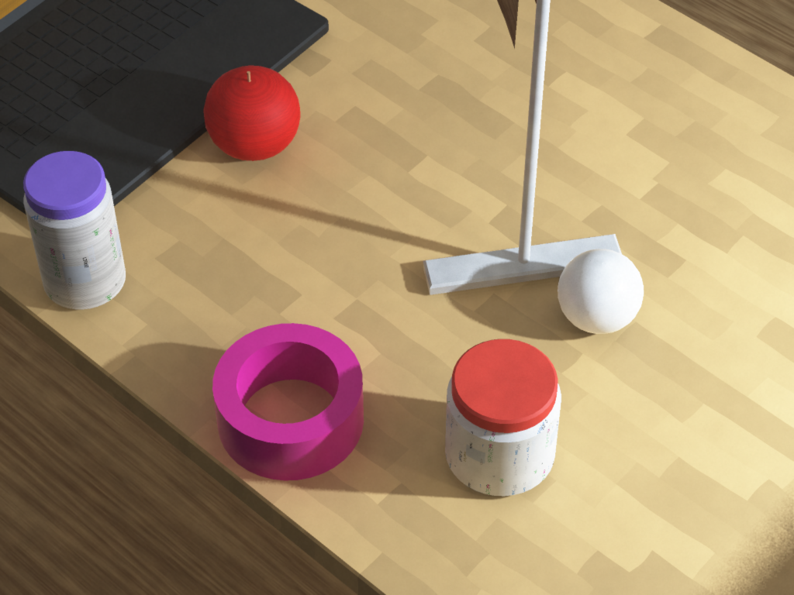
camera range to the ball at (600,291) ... 1.42 meters
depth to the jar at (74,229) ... 1.41 meters
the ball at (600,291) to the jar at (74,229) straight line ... 0.40 meters
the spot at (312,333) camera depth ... 1.41 meters
